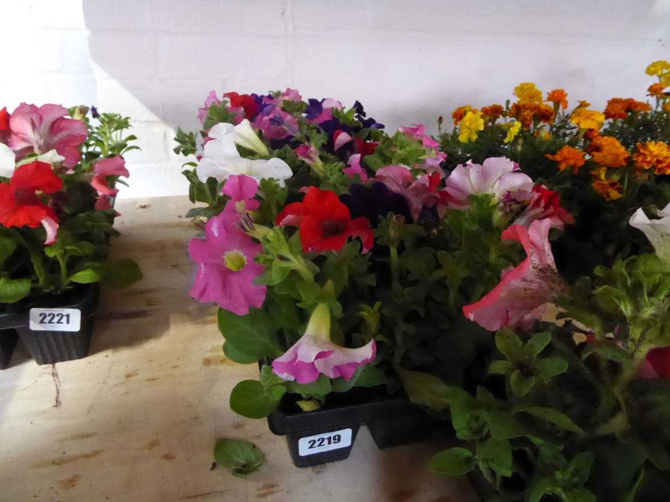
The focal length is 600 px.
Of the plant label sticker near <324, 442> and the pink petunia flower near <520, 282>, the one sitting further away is the plant label sticker.
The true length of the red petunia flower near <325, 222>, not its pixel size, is 67 mm.
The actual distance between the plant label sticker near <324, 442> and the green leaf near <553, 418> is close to 204 mm.
